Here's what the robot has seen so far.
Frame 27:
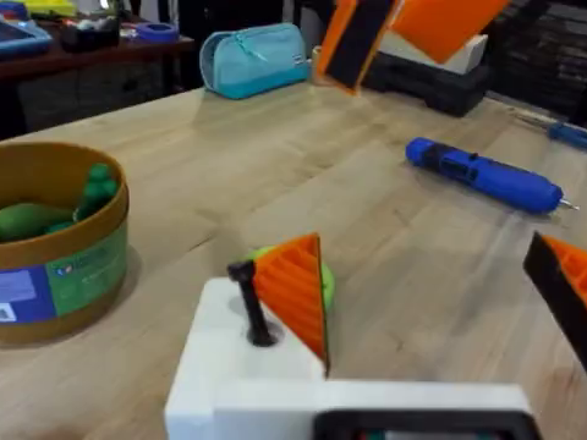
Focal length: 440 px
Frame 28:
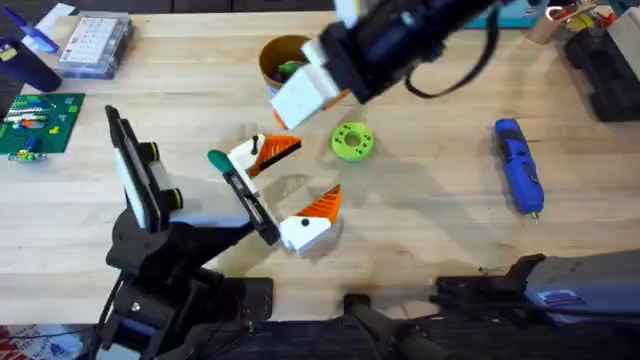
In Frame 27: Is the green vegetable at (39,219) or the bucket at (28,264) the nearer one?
The bucket
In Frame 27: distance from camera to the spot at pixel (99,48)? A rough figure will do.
Approx. 124 cm
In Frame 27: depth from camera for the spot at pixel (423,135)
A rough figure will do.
Approx. 72 cm
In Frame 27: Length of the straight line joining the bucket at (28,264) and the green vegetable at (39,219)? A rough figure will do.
Approx. 9 cm
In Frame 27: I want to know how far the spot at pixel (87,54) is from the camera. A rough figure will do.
Approx. 121 cm
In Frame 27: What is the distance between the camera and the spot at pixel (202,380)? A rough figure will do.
Approx. 12 cm
